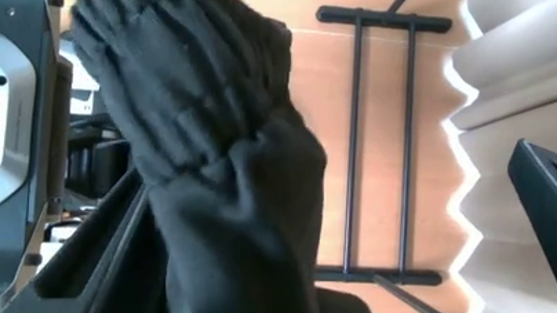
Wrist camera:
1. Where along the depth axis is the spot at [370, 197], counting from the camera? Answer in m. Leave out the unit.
1.3
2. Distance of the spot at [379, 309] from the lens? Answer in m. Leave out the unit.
1.2
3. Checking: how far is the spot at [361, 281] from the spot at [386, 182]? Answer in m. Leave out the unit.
0.3
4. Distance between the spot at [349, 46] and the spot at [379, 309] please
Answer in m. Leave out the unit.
0.8
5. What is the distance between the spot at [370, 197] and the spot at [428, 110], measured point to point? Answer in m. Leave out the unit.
0.3
